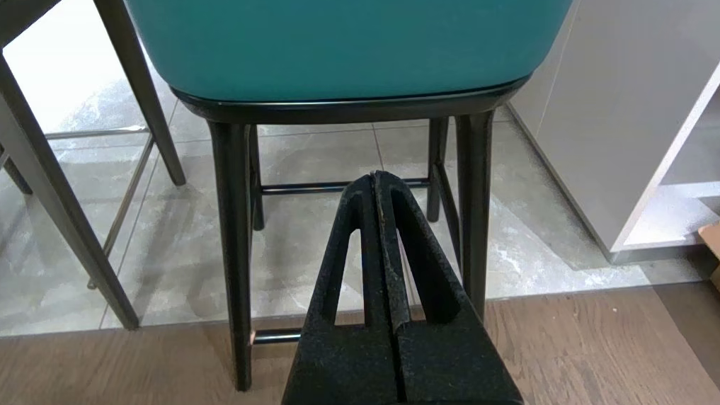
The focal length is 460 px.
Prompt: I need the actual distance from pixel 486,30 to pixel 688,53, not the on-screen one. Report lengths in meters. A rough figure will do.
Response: 0.47

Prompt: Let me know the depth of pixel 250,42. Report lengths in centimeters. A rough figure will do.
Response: 34

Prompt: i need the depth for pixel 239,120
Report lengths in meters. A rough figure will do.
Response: 0.42

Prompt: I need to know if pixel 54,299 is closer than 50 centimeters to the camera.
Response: No.

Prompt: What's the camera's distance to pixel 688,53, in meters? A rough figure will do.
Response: 0.65

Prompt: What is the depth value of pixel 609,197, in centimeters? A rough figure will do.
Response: 85

